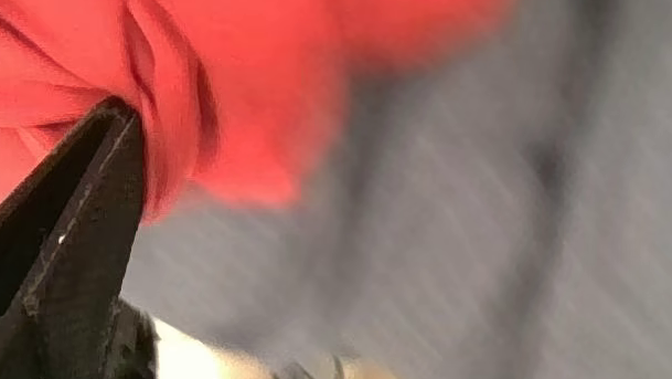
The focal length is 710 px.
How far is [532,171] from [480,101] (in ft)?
0.067

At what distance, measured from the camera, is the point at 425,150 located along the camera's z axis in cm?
16.6

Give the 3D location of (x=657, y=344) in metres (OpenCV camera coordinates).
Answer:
(0.086, 0.041, 0.188)

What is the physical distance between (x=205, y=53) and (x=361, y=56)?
35mm

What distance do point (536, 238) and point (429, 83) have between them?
0.046 metres

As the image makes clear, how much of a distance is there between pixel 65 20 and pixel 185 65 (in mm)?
26

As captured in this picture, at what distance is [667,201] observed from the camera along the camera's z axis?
0.530 ft

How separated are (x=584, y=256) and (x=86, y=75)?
0.123m

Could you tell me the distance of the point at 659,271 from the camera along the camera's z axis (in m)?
0.172

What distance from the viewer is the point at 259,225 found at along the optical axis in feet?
0.606

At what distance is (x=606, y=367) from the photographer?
0.645ft

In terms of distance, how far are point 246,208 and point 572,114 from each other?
8.3cm

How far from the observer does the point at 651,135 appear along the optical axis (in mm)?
155

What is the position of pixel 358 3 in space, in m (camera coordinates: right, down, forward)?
(0.005, -0.040, 0.151)

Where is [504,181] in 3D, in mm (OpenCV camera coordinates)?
(39, -2, 163)

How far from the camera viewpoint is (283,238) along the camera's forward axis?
0.187 meters

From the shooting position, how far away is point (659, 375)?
0.197 meters

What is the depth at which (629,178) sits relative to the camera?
15.9 cm
